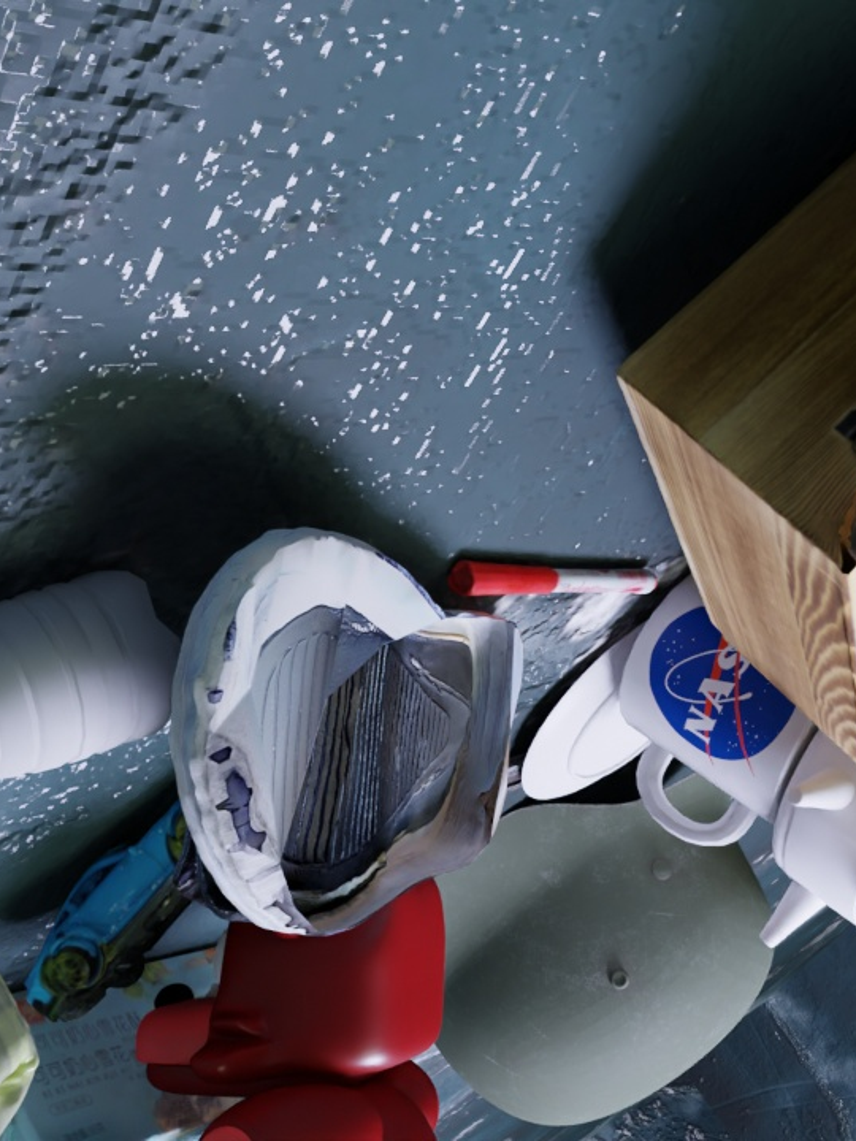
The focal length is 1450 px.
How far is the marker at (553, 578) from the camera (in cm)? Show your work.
Edge pixels: (448, 578), (655, 587)
Physical size across the line of sight ≈ 8.1 cm
Apparent size = √((655 - 448)² + (587 - 578)²) = 207 px
Depth = focal length × physical size / apparent size = 1450 × 8.1 / 207 = 56.7 cm
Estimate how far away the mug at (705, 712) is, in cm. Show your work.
Edge pixels: (631, 643), (774, 813)
Physical size across the line of sight ≈ 10.2 cm
Apparent size = √((774 - 631)² + (813 - 643)²) = 222 px
Depth = focal length × physical size / apparent size = 1450 × 10.2 / 222 = 66.6 cm
